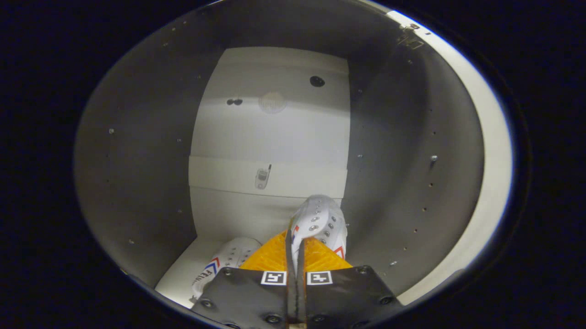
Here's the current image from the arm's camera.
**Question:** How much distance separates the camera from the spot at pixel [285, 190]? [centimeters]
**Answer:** Around 29.5 centimeters.

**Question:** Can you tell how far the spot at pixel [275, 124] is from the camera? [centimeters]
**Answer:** 28.5 centimeters or so.

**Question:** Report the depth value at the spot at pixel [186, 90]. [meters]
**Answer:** Depth: 0.180 meters.

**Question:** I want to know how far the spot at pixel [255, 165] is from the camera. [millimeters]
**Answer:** It's roughly 283 millimeters from the lens.

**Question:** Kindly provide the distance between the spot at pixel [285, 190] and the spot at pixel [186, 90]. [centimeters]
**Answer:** Around 30.5 centimeters, point to point.

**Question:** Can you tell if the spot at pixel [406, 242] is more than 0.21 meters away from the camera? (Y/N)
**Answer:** N

